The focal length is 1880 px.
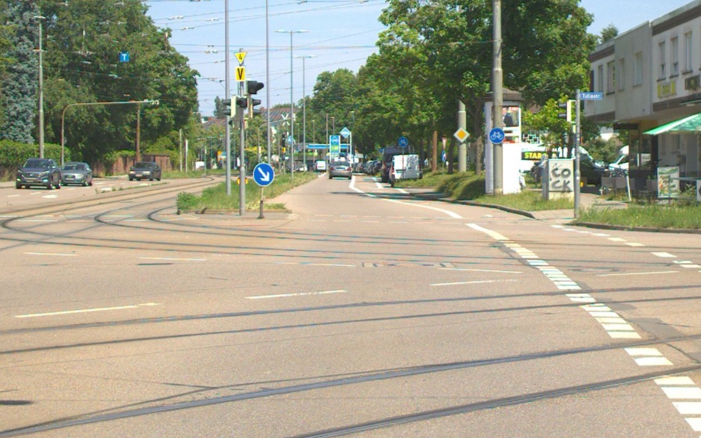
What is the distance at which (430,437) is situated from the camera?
411 inches

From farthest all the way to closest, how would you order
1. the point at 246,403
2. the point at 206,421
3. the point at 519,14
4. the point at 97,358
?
the point at 519,14 → the point at 97,358 → the point at 246,403 → the point at 206,421

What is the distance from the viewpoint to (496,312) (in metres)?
18.8

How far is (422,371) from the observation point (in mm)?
13491

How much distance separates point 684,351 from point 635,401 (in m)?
3.14

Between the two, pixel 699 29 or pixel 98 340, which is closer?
pixel 98 340

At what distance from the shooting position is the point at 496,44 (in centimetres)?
7663

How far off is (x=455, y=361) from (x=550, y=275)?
34.1 feet

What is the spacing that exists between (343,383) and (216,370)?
124 cm

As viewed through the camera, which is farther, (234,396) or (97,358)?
(97,358)

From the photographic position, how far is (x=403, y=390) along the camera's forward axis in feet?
40.9

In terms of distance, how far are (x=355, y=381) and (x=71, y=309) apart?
654 cm

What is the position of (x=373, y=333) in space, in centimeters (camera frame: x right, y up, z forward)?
(20, -99, 1641)

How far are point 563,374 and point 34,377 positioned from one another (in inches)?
146

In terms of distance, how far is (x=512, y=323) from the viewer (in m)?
17.4

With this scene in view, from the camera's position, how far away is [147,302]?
19761mm

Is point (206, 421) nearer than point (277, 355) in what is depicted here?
Yes

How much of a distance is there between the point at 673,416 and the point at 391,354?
12.3ft

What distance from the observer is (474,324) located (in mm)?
17316

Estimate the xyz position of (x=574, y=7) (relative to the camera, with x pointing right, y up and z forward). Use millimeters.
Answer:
(9065, 8484, 75825)

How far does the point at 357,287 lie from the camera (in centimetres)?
2179

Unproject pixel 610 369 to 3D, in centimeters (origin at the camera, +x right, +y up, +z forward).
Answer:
(190, -109, 1376)

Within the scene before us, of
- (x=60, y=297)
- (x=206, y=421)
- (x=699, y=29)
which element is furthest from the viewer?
(x=699, y=29)
